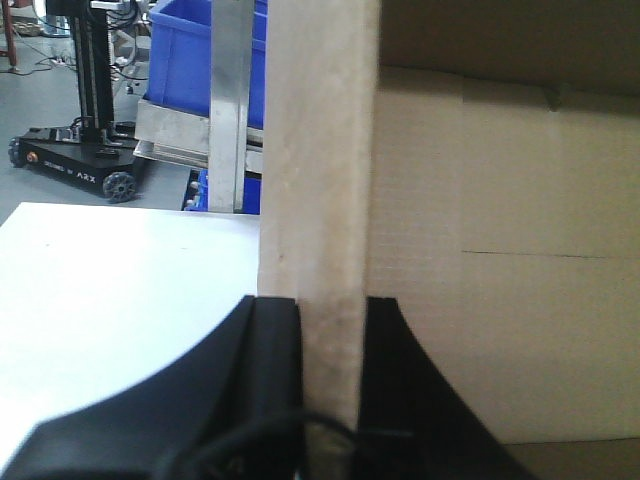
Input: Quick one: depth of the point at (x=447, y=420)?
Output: 7.1 centimetres
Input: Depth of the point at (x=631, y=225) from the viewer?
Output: 37.3 centimetres
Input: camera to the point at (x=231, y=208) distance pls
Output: 92.8 centimetres
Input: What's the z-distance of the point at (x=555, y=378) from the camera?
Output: 35.1 centimetres
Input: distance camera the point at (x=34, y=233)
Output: 80.4 centimetres
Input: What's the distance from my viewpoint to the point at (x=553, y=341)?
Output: 35.5 centimetres
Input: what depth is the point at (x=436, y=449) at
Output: 6.4 centimetres
